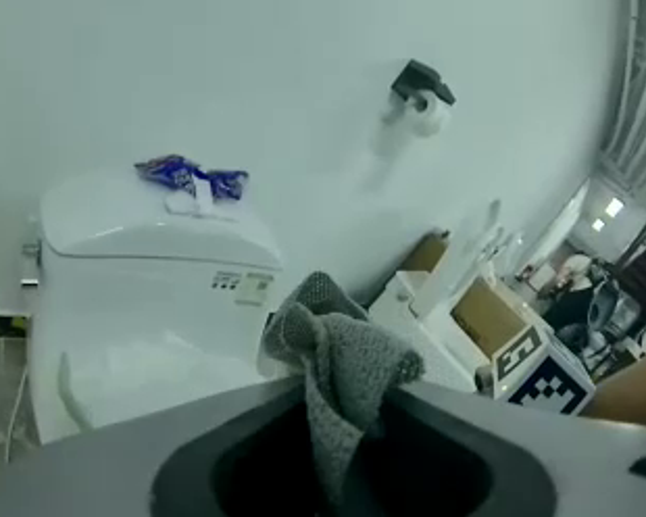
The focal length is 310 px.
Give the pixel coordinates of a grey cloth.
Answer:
(344,370)

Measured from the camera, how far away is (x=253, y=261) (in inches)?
20.39

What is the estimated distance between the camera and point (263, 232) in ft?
1.789

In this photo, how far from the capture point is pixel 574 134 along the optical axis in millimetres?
1976

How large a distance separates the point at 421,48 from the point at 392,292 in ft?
2.904

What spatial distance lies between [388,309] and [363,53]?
3.089 feet

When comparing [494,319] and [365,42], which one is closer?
[365,42]

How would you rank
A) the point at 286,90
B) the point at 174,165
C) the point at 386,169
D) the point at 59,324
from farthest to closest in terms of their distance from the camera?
the point at 386,169, the point at 286,90, the point at 174,165, the point at 59,324

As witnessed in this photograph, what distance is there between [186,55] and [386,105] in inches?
22.10

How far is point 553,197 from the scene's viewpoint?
9.684 ft

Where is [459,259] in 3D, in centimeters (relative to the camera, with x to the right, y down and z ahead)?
(55.0, 1.2, 120.9)

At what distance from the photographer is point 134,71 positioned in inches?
17.78

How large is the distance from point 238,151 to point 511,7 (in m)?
1.028

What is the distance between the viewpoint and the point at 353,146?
34.69 inches

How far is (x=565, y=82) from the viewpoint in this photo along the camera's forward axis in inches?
52.52

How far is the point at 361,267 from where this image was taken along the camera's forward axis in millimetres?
1480

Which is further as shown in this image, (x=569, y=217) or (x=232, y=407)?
(x=569, y=217)

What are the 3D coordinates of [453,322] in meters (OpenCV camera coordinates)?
(0.609, 0.310, 1.417)
